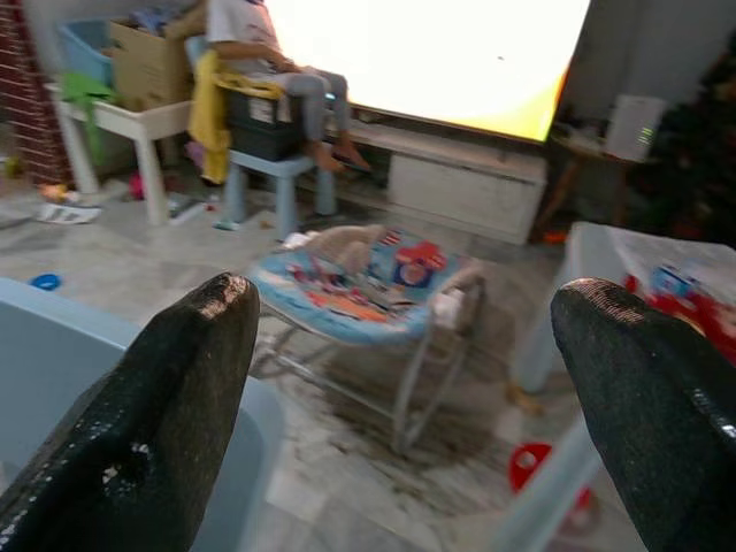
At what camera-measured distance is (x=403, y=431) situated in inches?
37.03

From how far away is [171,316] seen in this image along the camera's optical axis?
0.245ft

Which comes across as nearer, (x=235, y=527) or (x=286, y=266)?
(x=235, y=527)

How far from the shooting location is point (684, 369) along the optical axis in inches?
2.53

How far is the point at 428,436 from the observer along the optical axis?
1034 mm

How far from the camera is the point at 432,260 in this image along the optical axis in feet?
4.17

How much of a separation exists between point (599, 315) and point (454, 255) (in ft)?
4.00

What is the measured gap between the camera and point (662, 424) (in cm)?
6.7

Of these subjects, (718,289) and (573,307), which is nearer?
(573,307)

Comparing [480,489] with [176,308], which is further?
[480,489]

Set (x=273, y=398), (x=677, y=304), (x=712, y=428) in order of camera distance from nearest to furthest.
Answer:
(x=712, y=428)
(x=273, y=398)
(x=677, y=304)

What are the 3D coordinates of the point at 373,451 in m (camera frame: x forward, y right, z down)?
(0.992, 0.011, 0.388)

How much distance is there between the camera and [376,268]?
1.30m

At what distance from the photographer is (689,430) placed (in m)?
0.06

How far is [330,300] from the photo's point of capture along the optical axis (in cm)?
95.0

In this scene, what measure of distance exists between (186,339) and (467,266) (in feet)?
3.81

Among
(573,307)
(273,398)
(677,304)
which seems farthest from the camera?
(677,304)

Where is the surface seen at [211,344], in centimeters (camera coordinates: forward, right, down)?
(7.4, -2.5, 1.2)

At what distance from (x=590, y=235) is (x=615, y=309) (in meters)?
0.94

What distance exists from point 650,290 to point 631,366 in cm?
68.5

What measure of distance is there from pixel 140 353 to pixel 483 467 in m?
1.04

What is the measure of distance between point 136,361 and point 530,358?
115.6cm

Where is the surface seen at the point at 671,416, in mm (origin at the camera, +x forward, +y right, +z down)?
(66, 43, 21)
